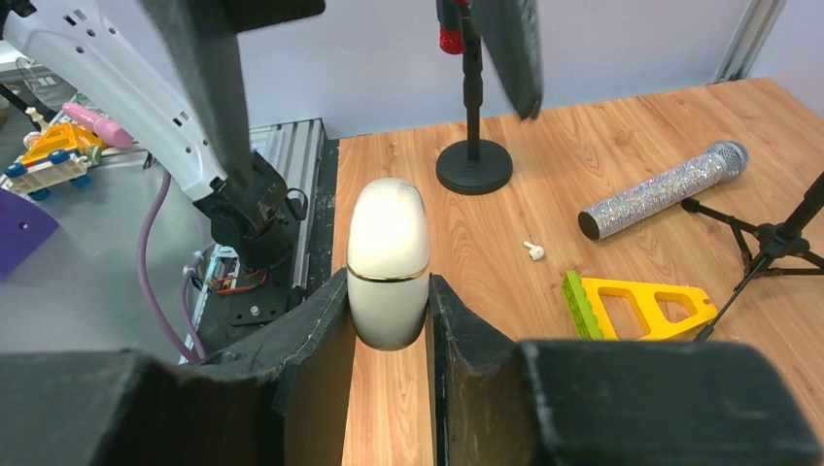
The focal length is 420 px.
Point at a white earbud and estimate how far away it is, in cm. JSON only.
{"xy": [536, 251], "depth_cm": 48.9}
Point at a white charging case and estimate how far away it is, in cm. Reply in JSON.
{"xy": [387, 251], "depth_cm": 10.1}
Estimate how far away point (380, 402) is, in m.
0.406
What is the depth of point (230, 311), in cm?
48.9
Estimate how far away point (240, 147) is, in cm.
12.8
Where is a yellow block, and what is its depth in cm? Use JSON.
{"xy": [642, 293], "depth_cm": 43.0}
